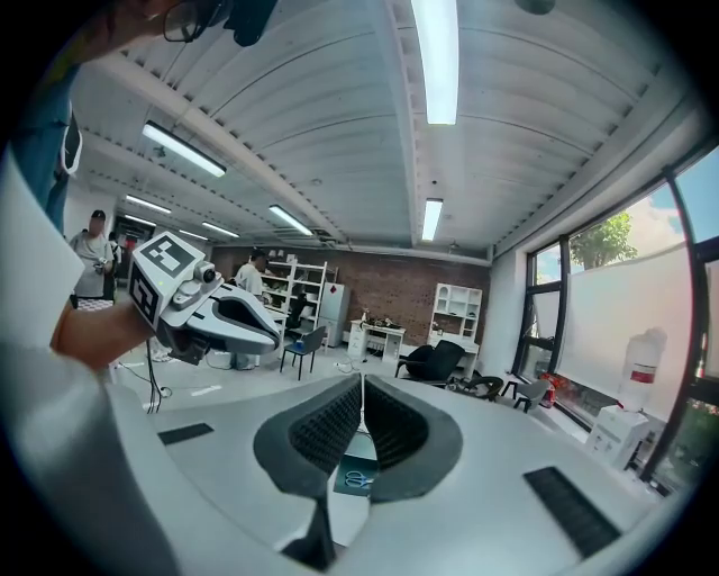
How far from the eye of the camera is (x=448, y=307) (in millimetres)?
3878

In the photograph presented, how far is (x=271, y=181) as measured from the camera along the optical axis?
2.291m

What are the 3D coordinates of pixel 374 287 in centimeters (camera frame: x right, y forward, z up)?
(35.7, 470.4, 8.6)

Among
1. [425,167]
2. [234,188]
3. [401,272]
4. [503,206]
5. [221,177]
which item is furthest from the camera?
[401,272]

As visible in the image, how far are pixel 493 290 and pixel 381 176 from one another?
3.627 metres

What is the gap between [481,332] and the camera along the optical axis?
3.774 metres

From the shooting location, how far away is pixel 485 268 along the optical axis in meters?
3.872

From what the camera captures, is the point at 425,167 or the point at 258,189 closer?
the point at 425,167

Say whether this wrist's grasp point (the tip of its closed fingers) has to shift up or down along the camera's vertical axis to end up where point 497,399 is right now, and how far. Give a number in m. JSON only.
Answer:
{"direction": "down", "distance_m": 1.262}

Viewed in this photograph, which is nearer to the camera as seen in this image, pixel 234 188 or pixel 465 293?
pixel 234 188

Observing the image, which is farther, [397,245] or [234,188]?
[397,245]

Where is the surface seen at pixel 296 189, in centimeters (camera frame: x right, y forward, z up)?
(-121.5, 275.8, 186.5)

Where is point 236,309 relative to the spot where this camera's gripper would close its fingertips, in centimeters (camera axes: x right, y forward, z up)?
(-16.0, 9.0, 2.7)

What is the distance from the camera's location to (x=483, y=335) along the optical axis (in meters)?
3.688

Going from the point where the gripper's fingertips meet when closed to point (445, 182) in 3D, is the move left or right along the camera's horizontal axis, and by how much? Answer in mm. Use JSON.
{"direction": "right", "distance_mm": 1165}

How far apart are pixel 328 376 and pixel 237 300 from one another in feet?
9.527

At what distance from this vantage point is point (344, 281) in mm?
4977

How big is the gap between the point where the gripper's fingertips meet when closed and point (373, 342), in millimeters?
4605

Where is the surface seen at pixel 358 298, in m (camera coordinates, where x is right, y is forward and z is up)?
(-0.082, 4.808, -0.232)

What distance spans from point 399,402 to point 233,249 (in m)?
7.548

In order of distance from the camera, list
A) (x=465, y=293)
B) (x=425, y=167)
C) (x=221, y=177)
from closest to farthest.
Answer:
(x=425, y=167) → (x=221, y=177) → (x=465, y=293)

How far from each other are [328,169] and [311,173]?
0.327 metres

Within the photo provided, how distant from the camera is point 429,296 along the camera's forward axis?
13.946 ft

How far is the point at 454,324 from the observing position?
12.872 ft

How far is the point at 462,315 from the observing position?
12.308ft

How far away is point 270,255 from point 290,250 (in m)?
0.775

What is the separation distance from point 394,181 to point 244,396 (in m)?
3.487
